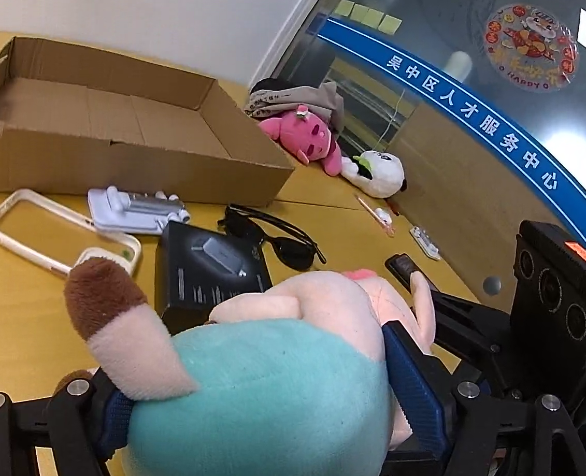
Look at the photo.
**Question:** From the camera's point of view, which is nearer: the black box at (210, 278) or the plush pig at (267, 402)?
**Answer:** The plush pig.

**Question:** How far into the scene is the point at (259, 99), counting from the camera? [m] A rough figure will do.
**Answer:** 0.80 m.

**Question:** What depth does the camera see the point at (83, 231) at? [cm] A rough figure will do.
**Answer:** 27 cm.

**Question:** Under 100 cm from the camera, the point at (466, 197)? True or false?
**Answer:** True.

